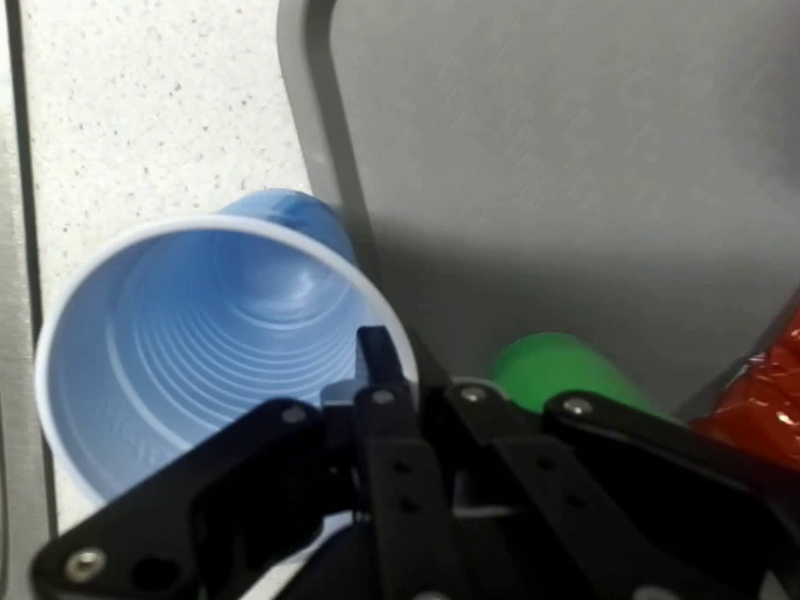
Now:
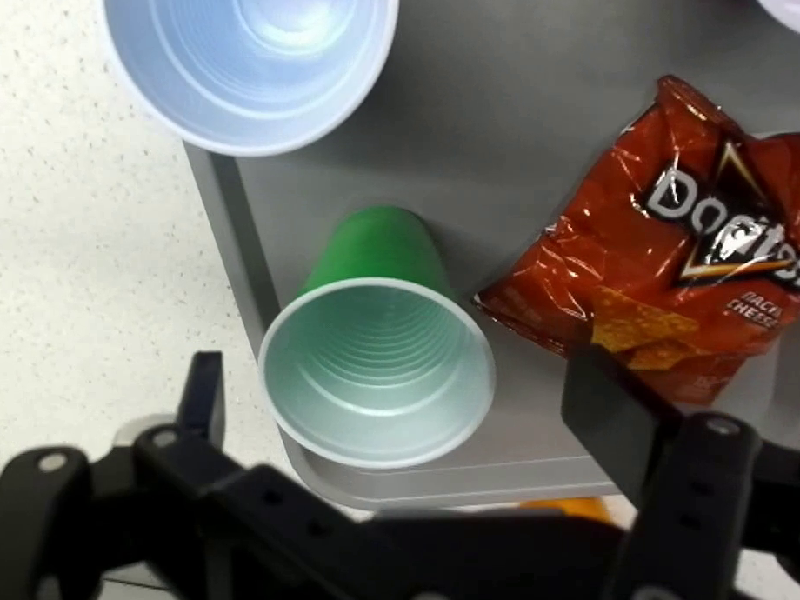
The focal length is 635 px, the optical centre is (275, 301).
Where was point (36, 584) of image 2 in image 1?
on the gripper
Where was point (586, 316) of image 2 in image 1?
out of view
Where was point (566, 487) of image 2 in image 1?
out of view
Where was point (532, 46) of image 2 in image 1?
[736, 158]
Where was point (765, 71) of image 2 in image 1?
out of view
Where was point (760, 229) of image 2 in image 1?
out of view
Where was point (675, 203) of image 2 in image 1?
out of view
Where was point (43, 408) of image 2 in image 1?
hidden
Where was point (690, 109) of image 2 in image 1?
out of view
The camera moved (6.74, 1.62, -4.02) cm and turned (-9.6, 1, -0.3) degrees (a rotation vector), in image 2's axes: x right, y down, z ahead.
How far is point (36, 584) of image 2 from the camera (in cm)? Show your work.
Match in image 1: it moves with the camera, so can't triangulate
Depth ≈ 8.2 cm
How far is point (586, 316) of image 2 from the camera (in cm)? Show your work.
Match in image 1: out of view, so can't triangulate
Depth ≈ 30.7 cm
